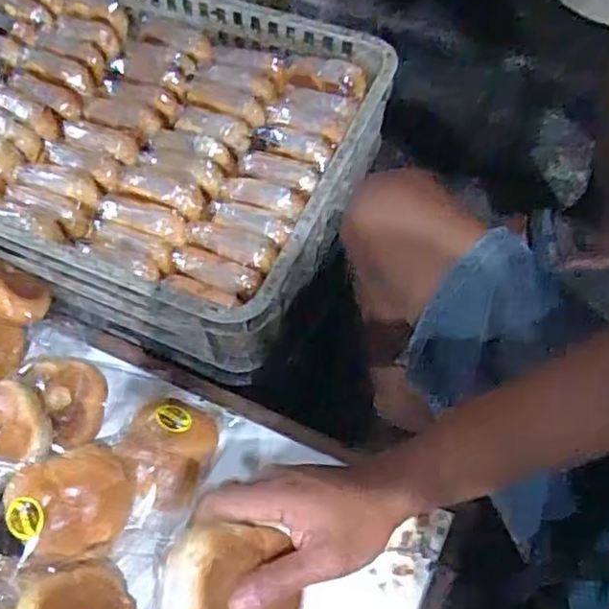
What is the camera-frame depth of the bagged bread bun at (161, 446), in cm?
68.1
